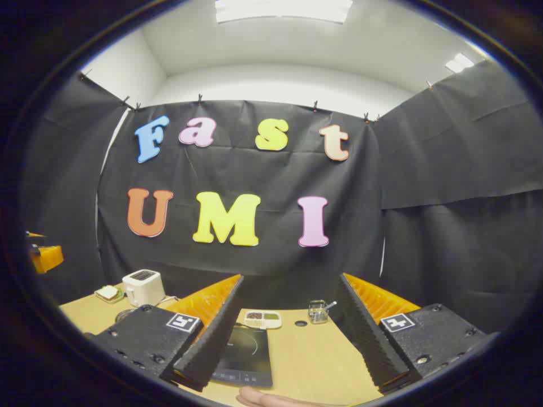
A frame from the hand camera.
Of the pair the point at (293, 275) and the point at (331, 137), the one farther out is the point at (331, 137).
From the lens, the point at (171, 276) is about 862 mm away.
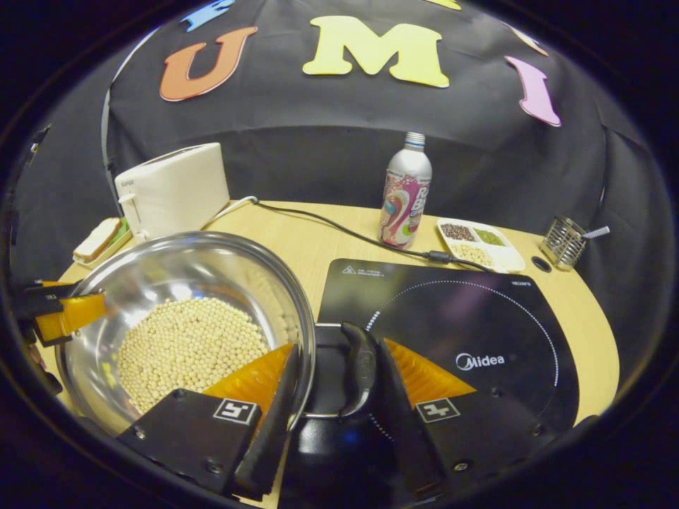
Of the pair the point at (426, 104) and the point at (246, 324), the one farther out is the point at (426, 104).
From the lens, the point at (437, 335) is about 170 mm away.
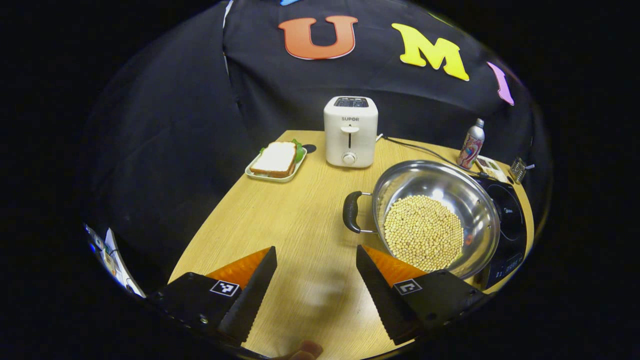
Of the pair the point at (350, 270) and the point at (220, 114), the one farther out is the point at (220, 114).
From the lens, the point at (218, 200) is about 593 mm away.
